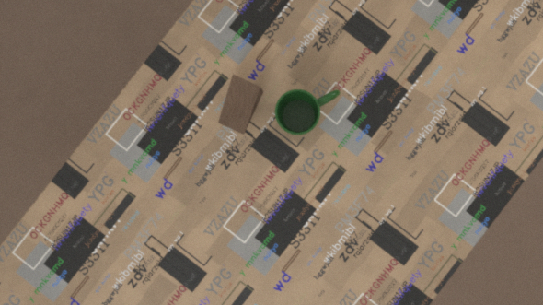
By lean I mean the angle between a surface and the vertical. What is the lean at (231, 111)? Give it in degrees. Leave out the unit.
54

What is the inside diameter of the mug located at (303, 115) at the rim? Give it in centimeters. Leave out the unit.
6.6

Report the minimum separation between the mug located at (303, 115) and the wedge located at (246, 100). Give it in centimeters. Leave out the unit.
3.7

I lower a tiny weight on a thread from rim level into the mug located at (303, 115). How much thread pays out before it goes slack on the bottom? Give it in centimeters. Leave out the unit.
6.7

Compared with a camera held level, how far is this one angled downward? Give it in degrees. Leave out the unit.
86

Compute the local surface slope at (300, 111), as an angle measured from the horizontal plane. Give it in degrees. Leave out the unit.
0

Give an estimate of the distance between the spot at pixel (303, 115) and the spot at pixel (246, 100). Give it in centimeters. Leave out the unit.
10.1

